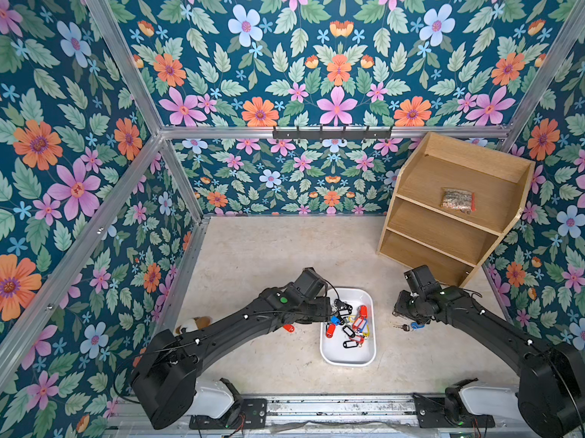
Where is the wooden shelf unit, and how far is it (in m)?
(454, 202), 0.799 m
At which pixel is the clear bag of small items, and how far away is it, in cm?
(464, 200), 79.1 cm
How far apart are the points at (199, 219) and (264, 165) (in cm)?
42.0
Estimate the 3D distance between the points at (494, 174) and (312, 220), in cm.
68.5
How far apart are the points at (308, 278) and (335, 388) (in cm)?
37.9
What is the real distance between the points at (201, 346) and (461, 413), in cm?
61.8
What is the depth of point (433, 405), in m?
0.75
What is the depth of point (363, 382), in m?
0.81
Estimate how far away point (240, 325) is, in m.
0.51
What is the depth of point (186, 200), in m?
1.17
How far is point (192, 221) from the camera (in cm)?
123.8
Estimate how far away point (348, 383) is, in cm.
80.7
